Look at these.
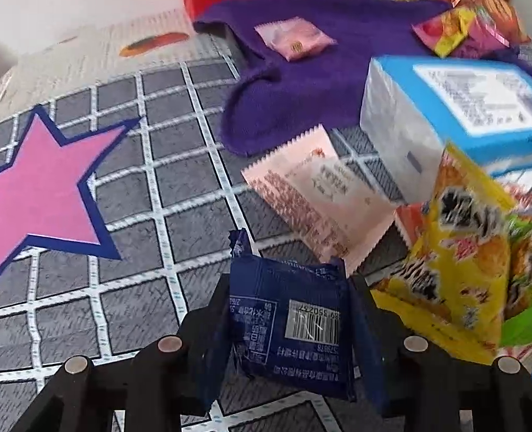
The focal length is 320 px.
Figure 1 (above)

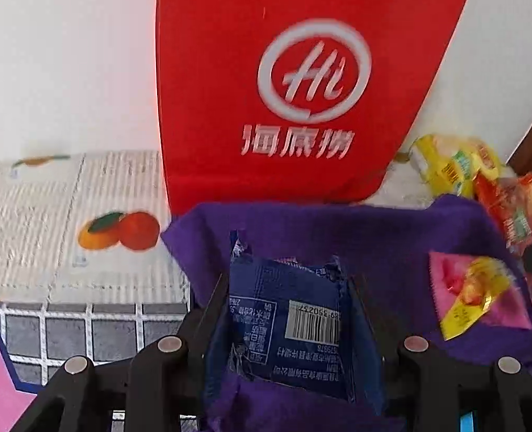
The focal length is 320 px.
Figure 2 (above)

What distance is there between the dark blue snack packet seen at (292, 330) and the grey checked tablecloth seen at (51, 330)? 21.8 cm.
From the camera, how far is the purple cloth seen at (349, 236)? 29.7 cm.
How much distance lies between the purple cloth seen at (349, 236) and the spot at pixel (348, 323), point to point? 20.6 cm.
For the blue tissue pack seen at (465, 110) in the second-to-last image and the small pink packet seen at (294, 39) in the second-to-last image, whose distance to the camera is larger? The small pink packet.
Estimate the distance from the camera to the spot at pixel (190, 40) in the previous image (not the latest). 30.8 cm.
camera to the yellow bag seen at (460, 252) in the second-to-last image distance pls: 10.4 cm.
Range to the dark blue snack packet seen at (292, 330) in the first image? 9.2 cm.
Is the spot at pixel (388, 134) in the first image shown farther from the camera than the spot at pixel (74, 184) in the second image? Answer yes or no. No.
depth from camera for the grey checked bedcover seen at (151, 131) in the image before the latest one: 21.5 cm.
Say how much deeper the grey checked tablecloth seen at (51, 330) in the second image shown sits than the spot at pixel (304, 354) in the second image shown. 11.2 cm.
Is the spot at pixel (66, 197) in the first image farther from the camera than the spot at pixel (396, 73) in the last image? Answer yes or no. No.
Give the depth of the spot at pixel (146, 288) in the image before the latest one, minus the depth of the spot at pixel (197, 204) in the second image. -12.1 cm.
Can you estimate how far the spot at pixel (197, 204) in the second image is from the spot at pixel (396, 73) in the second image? 19.5 cm.
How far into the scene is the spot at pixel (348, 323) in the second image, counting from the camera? 9.9 cm.
